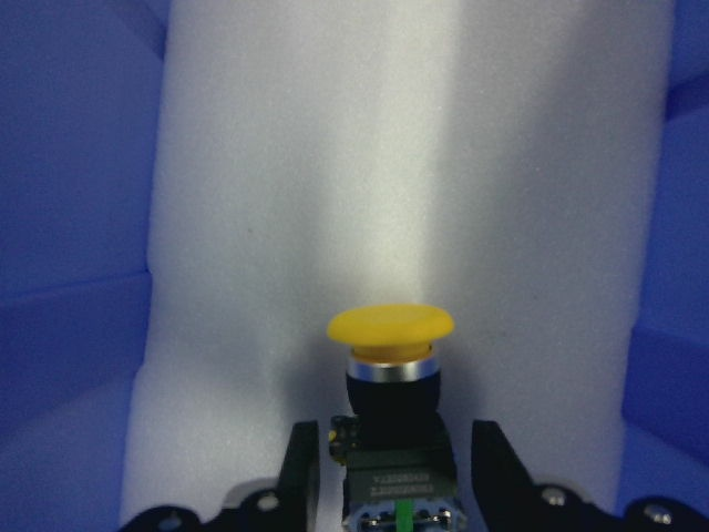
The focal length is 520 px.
Aligning the claw with the yellow button in the gripper's own frame takes 0 cm to the left and 4 cm up.
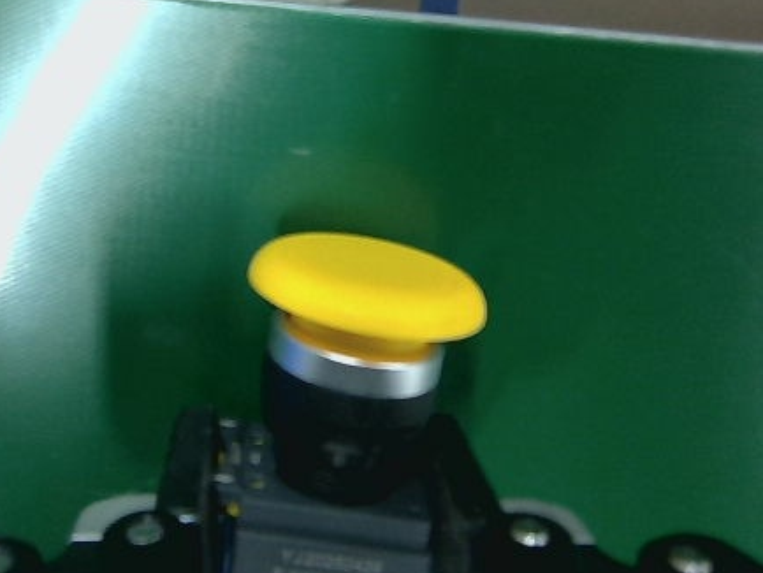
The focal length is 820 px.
Aligning the claw with the yellow button in the gripper's own frame takes 1 cm to the right and 4 cm up.
